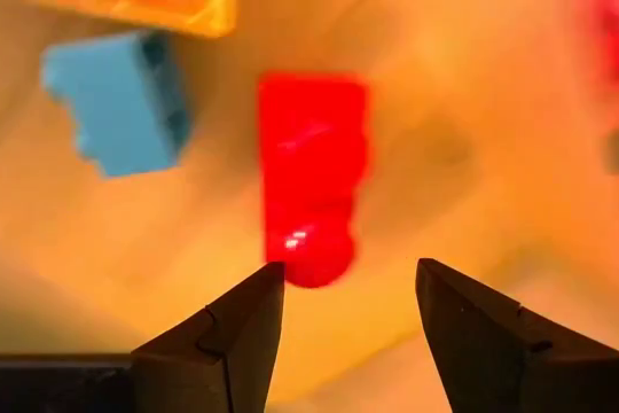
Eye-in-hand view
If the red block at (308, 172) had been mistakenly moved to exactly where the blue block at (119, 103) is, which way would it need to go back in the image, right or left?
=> Right
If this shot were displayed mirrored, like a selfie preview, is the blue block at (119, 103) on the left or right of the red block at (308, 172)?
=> Right
